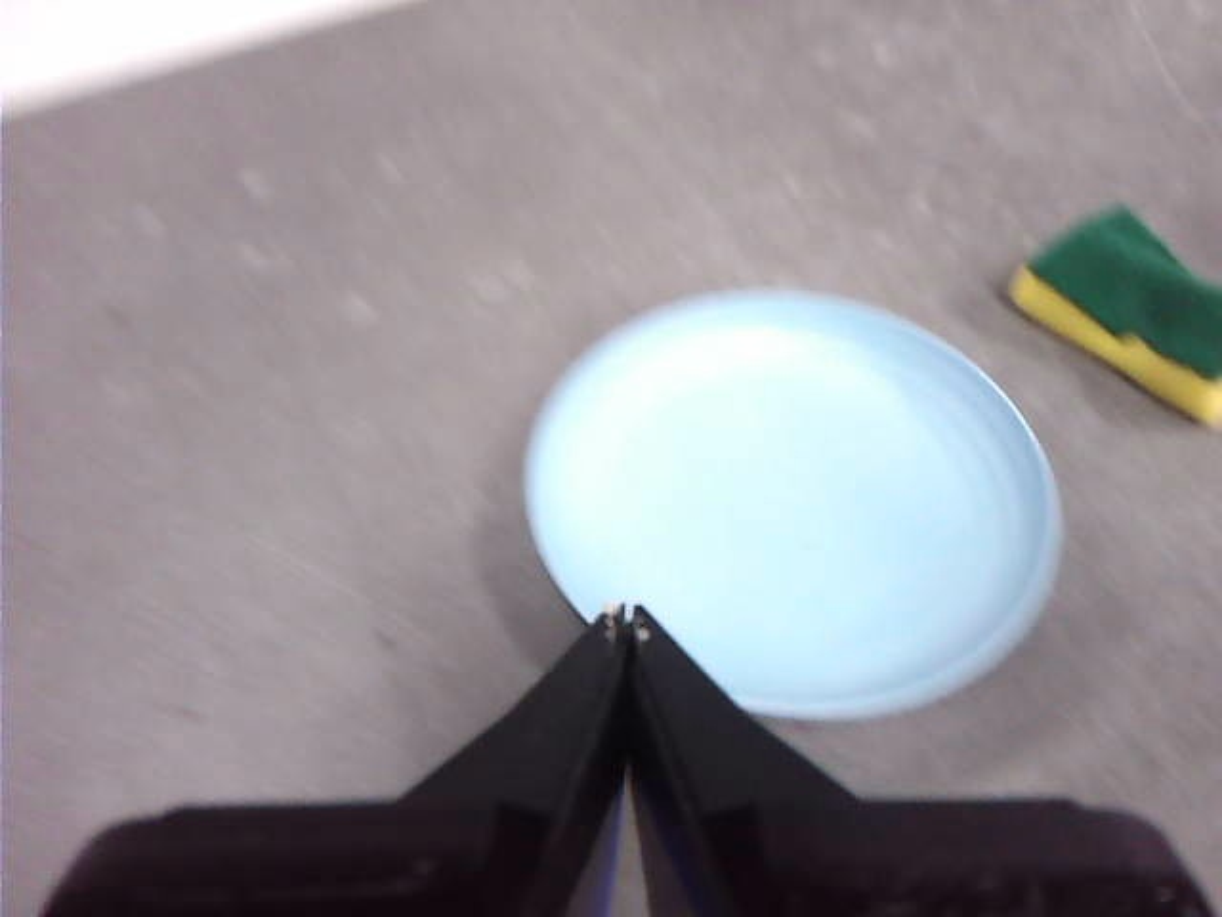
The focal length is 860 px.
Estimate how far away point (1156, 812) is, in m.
0.283
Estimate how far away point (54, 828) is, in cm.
29.8
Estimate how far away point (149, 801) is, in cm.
30.2
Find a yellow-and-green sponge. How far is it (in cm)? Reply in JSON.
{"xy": [1110, 287], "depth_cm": 39.9}
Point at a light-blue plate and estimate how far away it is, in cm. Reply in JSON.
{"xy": [783, 469], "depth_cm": 37.6}
